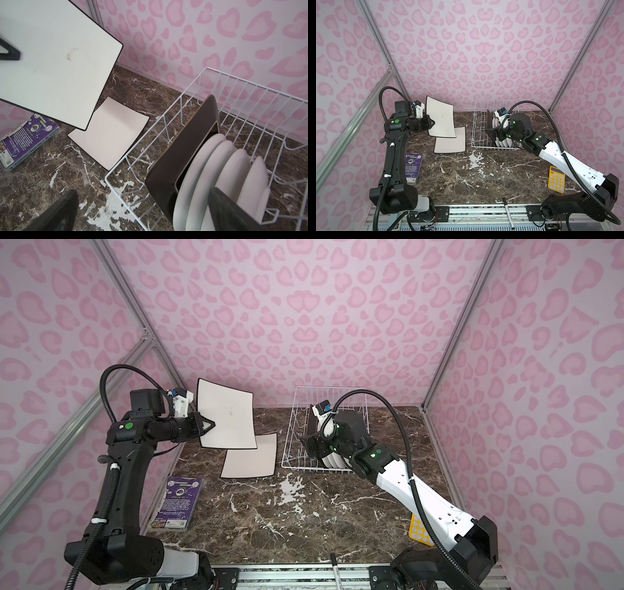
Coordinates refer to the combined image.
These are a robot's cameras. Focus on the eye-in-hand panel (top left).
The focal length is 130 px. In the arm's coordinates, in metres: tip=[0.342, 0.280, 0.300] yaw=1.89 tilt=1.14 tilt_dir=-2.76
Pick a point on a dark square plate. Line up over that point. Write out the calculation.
Dark square plate: pixel (186, 148)
Spot straight below the gripper: (156, 220)
Offset right in the picture ≈ 0.059 m
Offset up in the picture ≈ 0.075 m
Picture right, in the arm's axes = (cos(yaw), sin(yaw)) = (cos(1.89), sin(1.89)) = (-0.314, 0.949)
Picture up, in the arm's axes = (-sin(yaw), cos(yaw)) = (-0.949, -0.314)
Move = offset right × picture right + offset up × picture up = 0.059 × (-0.314, 0.949) + 0.075 × (-0.949, -0.314) = (-0.090, 0.032) m
New position = tip + move = (0.342, 0.280) + (-0.090, 0.032) = (0.252, 0.312) m
Distance to move = √((-0.090)² + 0.032²) = 0.096 m
Lined up before moving (within 0.02 m)? 0.096 ≥ 0.02, so no
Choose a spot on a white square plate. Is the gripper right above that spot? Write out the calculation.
White square plate: pixel (45, 62)
Spot straight below the gripper: (156, 220)
Offset right in the picture ≈ -0.192 m
Offset up in the picture ≈ 0.229 m
Picture right, in the arm's axes = (cos(yaw), sin(yaw)) = (cos(1.89), sin(1.89)) = (-0.314, 0.949)
Picture up, in the arm's axes = (-sin(yaw), cos(yaw)) = (-0.949, -0.314)
Move = offset right × picture right + offset up × picture up = -0.192 × (-0.314, 0.949) + 0.229 × (-0.949, -0.314) = (-0.157, -0.254) m
New position = tip + move = (0.342, 0.280) + (-0.157, -0.254) = (0.185, 0.026) m
Distance to move = √((-0.157)² + (-0.254)²) = 0.299 m
Lined up (within 0.02 m)? 0.299 ≥ 0.02, so no
